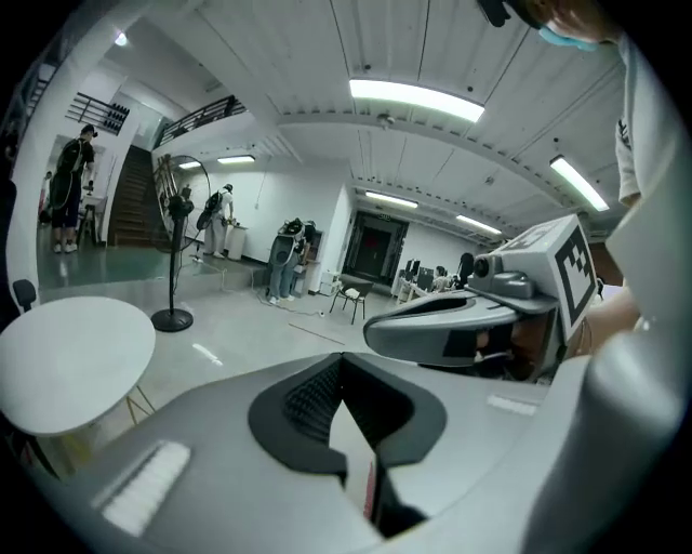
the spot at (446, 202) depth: 3422 millimetres.
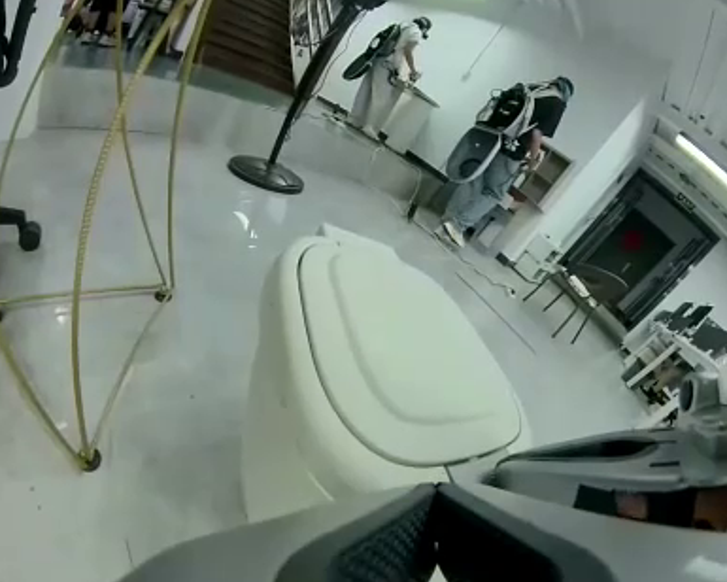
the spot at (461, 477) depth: 134 millimetres.
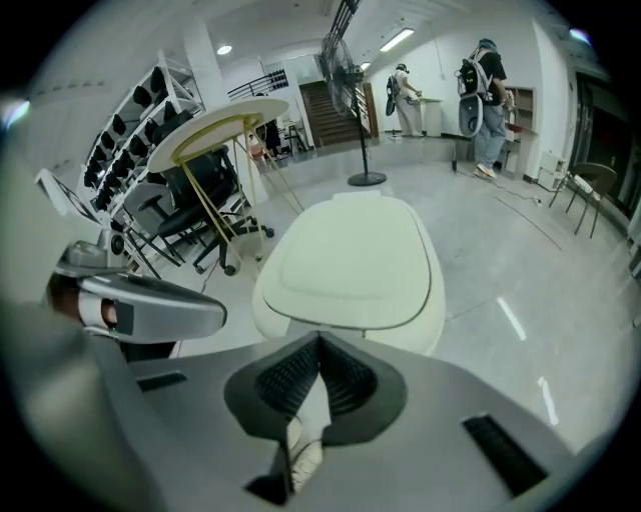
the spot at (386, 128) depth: 3820 millimetres.
